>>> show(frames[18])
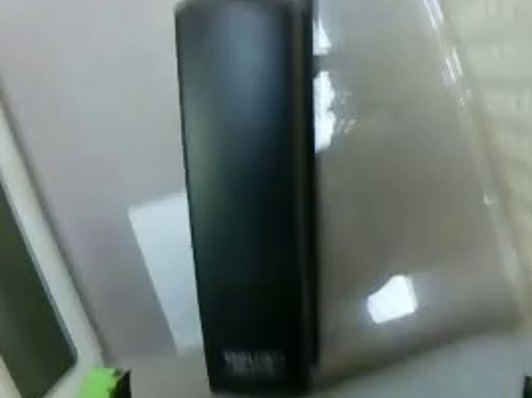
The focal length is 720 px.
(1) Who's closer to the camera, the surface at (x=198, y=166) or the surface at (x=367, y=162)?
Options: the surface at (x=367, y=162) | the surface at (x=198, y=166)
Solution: the surface at (x=198, y=166)
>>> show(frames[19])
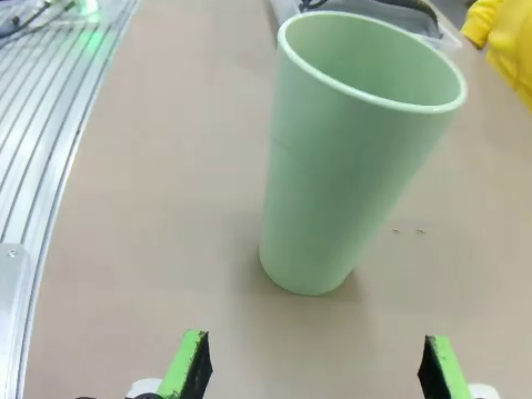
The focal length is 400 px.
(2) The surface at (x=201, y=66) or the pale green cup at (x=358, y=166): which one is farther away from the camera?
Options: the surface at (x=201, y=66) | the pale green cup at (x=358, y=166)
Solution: the surface at (x=201, y=66)
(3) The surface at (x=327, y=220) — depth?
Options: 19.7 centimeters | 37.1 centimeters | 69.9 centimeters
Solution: 19.7 centimeters
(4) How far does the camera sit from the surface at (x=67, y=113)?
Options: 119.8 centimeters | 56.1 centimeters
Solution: 56.1 centimeters
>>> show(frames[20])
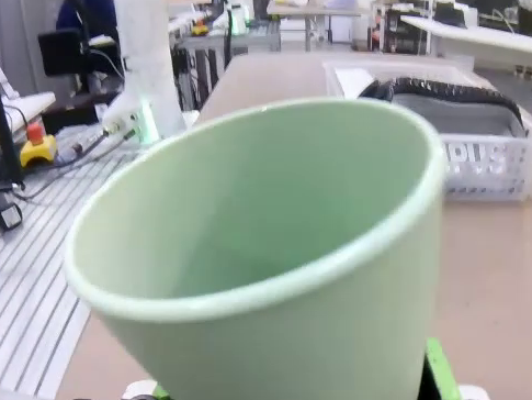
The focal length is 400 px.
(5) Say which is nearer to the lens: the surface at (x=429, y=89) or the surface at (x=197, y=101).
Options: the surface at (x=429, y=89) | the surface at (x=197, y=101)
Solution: the surface at (x=429, y=89)
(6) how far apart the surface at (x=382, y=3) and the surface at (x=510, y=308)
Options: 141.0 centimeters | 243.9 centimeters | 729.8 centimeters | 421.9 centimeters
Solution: 421.9 centimeters
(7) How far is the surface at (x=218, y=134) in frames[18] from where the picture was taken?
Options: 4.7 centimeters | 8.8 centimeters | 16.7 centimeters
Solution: 16.7 centimeters
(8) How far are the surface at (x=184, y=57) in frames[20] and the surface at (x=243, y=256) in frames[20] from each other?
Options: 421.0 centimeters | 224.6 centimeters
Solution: 224.6 centimeters
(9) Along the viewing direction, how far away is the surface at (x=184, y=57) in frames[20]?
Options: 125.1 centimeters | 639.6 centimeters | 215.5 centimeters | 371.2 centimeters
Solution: 215.5 centimeters
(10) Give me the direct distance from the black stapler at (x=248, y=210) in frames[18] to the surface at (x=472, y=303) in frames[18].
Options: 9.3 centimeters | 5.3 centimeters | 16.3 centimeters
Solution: 9.3 centimeters
